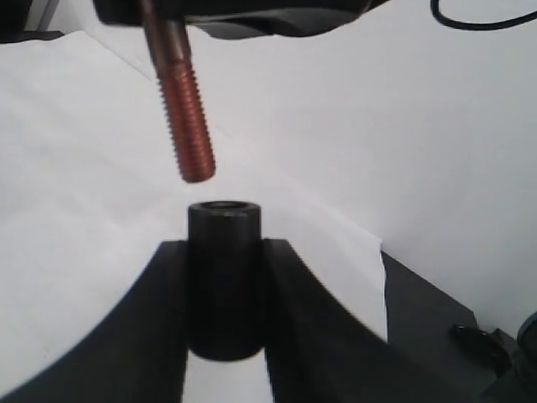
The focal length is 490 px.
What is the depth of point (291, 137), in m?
0.763
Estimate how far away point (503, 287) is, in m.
0.718
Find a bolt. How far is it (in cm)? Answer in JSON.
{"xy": [186, 111], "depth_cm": 11.1}
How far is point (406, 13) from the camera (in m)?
0.664
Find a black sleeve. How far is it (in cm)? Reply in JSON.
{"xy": [225, 282], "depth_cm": 10.7}
